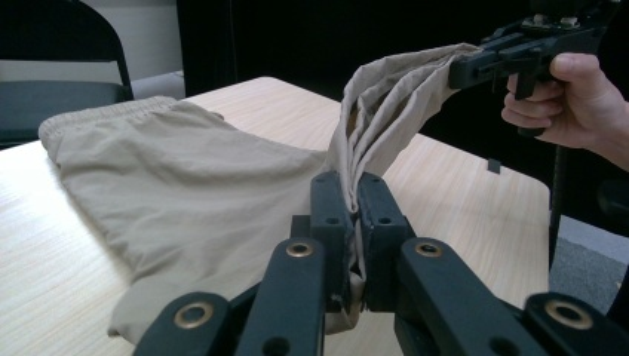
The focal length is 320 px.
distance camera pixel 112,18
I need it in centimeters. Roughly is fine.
Depth: 141 centimeters.
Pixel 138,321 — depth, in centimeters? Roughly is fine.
Its depth is about 25 centimeters.
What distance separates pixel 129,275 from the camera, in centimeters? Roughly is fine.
Roughly 28 centimeters from the viewpoint.
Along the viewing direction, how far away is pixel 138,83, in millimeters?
The camera is 1660 millimeters from pixel 138,83.
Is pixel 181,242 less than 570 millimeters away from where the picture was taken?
Yes.
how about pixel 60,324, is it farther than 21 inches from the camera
No.
